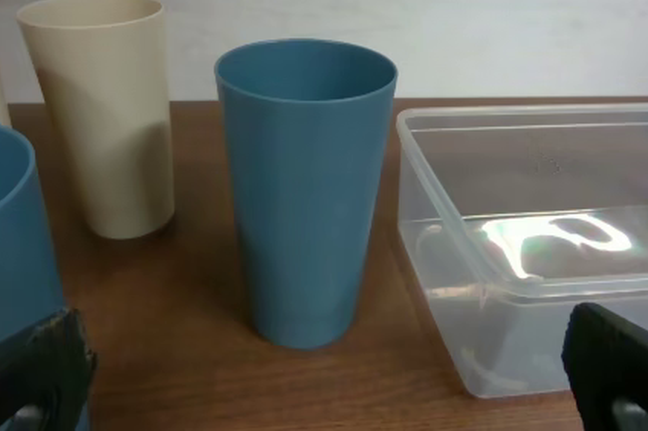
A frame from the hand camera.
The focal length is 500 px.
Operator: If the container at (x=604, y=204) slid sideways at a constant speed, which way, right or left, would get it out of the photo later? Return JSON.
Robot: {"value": "left"}
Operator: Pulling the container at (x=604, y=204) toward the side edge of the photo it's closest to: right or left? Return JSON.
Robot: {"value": "right"}
